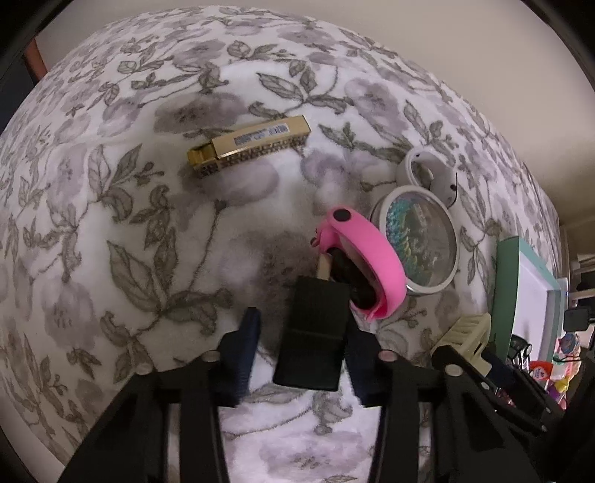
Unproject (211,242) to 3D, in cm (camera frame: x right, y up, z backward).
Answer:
(-5.2, 0.8, -13.2)

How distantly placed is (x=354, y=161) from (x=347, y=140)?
0.068 feet

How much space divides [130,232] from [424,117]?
0.972 ft

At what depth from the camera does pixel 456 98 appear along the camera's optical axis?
22.5cm

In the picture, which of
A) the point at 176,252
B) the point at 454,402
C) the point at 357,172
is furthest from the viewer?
the point at 357,172

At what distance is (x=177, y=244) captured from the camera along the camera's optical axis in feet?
0.42

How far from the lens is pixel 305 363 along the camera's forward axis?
3.66 inches

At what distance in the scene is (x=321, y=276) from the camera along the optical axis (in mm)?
120

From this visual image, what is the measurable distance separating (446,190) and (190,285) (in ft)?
0.62

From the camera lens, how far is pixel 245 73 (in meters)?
0.16

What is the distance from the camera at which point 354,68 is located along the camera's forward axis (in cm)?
19.0

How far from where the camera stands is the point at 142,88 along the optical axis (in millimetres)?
143

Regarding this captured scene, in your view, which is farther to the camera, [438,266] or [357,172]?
[357,172]

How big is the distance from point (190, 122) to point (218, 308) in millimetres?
143

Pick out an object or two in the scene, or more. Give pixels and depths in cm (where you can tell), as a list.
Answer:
- round bead jar [417,242]: 12.9 cm
- gold patterned case [249,143]: 12.8 cm
- black block [312,334]: 9.8 cm
- pink band [368,260]
- white smartwatch [424,171]: 17.4 cm

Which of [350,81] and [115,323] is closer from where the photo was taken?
[115,323]

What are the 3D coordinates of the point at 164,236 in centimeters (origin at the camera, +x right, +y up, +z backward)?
(-8.3, 1.2, -12.7)

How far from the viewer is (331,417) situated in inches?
4.88
